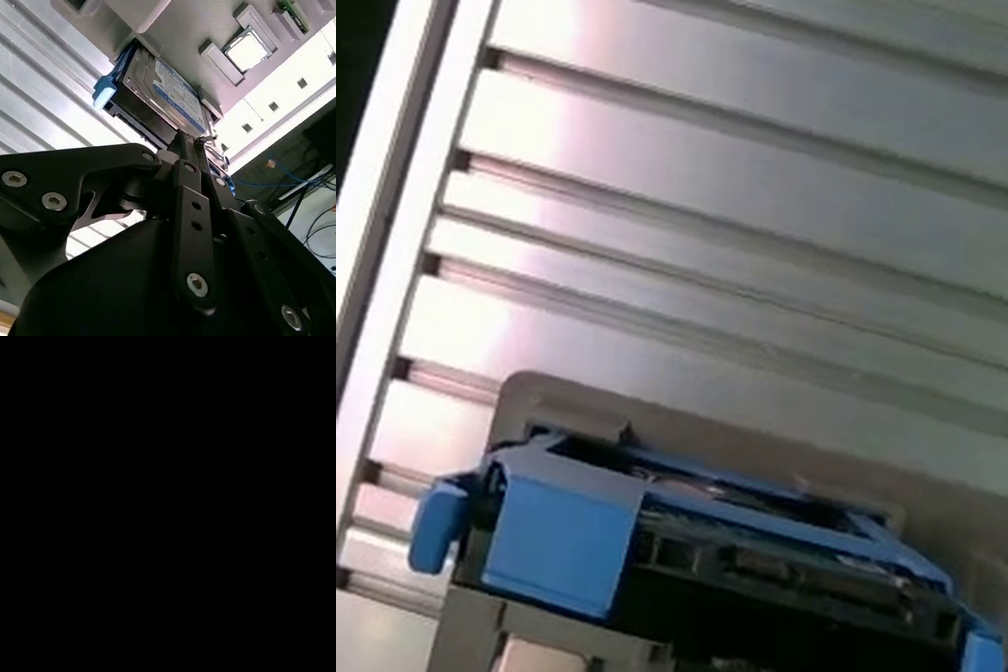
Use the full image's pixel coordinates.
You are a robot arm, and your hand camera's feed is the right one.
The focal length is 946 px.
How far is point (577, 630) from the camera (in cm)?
32.2
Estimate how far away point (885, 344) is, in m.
0.341
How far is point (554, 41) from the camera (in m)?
0.349
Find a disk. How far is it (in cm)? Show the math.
Position in the image: (735, 570)
Opposite edges: (433, 483), (1002, 643)
Size in pixels = √((1002 − 433)² + (643 − 483)²) = 591 px
Real size ≈ 11.2 cm
Distance = focal length × real size / size in pixels = 946 × 11.2 / 591 = 17.9 cm
